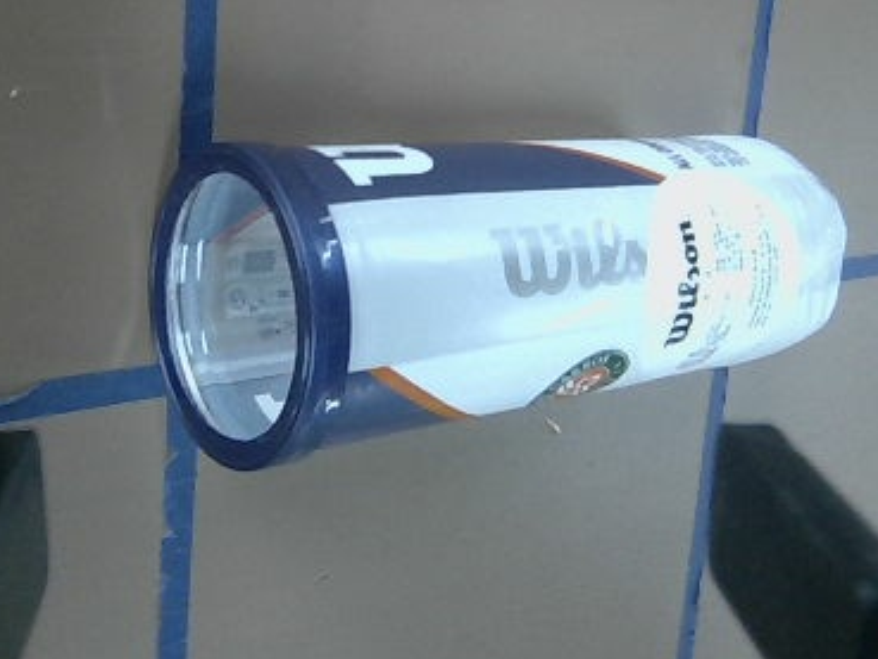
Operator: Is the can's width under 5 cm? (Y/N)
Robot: N.
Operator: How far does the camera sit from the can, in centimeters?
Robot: 24.4 cm.
